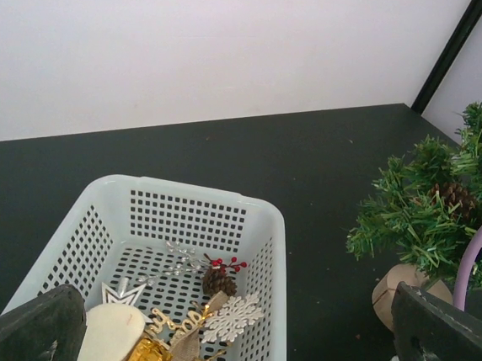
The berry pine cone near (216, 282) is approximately 2.8cm in width.
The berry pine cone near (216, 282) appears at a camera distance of 43.2cm.
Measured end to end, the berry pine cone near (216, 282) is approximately 4.4cm.
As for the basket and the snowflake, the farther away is the basket.
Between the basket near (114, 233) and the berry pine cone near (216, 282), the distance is 16.7cm.
